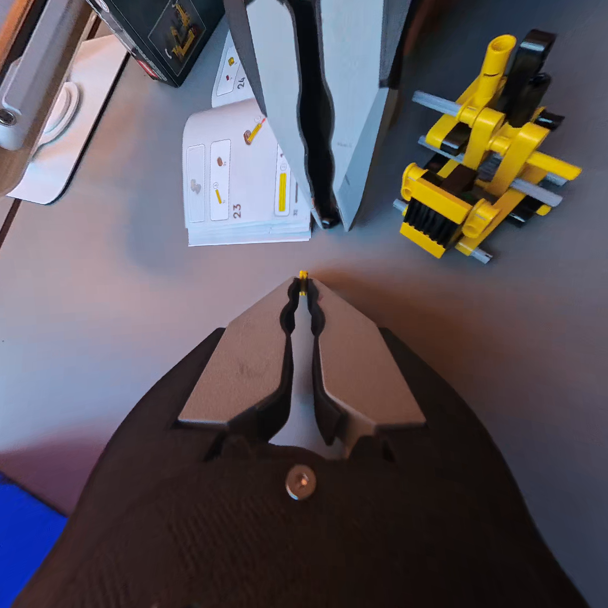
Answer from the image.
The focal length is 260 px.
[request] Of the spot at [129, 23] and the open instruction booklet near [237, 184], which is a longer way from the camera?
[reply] spot at [129, 23]
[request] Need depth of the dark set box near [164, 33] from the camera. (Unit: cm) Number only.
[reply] 21.8
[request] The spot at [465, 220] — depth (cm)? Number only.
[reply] 10.2
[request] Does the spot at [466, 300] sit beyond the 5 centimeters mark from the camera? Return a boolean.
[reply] True
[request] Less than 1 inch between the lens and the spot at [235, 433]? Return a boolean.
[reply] False
